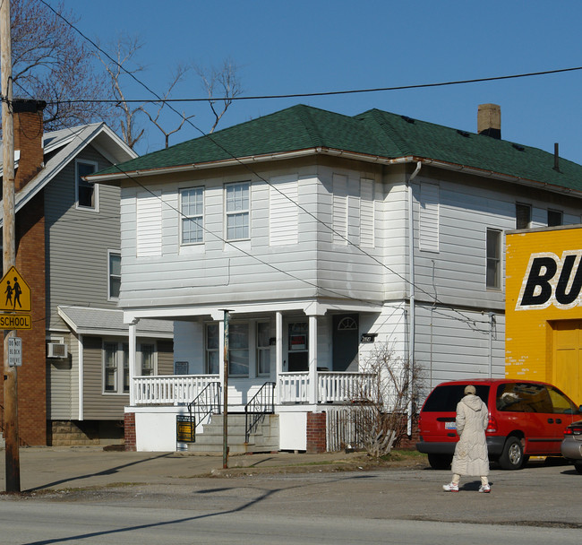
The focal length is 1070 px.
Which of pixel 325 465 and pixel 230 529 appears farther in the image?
pixel 325 465

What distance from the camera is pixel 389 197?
2708 cm

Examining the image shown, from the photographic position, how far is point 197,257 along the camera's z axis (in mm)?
27578

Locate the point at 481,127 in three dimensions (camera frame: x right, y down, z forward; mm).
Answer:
(6405, -4868, 35938)

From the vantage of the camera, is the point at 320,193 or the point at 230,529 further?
the point at 320,193

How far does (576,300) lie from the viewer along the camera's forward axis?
2461cm

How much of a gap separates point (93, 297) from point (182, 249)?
8.02 m

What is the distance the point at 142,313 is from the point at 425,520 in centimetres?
1650

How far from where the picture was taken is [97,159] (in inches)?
1403

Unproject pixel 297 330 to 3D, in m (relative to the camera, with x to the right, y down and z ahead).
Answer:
(0.18, 1.52, 28.08)

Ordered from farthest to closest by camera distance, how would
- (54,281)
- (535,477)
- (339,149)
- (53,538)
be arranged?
(54,281) > (339,149) > (535,477) > (53,538)

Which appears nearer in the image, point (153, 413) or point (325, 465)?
point (325, 465)

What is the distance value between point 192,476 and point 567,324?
9.93 meters

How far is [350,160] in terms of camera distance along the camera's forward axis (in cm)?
2639

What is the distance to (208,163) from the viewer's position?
26.9 meters

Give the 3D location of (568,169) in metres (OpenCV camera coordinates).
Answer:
(9.00, -3.33, 34.69)

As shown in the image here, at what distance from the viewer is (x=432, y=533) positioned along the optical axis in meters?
11.3

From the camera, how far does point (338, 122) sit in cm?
2856

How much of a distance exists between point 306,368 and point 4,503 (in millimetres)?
12403

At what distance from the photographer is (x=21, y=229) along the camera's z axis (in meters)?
32.4

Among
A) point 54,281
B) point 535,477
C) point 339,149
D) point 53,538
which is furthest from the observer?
point 54,281

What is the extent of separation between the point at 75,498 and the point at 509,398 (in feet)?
27.1

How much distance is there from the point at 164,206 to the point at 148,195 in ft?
1.99
